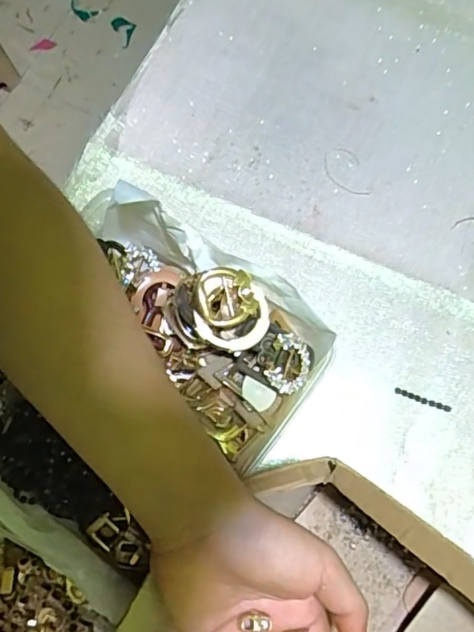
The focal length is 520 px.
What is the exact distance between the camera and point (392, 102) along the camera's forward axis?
44.2 cm

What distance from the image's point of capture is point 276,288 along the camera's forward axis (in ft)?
1.067

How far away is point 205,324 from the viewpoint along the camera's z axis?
32.1 centimetres

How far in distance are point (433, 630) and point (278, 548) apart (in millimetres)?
141

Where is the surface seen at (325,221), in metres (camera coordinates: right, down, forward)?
(0.071, -0.076, 0.416)

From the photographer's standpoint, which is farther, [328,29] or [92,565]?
[328,29]

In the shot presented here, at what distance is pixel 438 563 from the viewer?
0.253 m

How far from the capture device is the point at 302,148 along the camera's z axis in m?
0.433

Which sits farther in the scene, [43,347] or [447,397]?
[447,397]

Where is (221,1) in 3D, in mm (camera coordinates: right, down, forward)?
(-14, -291, 472)

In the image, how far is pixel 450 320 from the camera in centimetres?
40.1

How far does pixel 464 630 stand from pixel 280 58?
17.17 inches

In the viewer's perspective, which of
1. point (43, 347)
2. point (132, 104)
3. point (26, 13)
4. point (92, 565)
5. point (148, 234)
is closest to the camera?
point (43, 347)

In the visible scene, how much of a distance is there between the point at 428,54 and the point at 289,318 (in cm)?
28.7

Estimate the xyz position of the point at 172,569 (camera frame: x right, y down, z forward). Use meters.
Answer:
(-0.031, 0.121, 0.248)

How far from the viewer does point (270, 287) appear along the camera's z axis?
12.94 inches

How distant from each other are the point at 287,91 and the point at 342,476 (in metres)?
0.320

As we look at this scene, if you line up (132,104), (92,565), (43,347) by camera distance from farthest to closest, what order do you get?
(132,104) > (92,565) > (43,347)

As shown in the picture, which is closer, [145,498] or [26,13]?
[145,498]

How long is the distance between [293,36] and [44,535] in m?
0.428

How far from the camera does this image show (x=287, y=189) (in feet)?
1.386

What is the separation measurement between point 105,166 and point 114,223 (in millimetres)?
76

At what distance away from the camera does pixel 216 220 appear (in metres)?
0.418
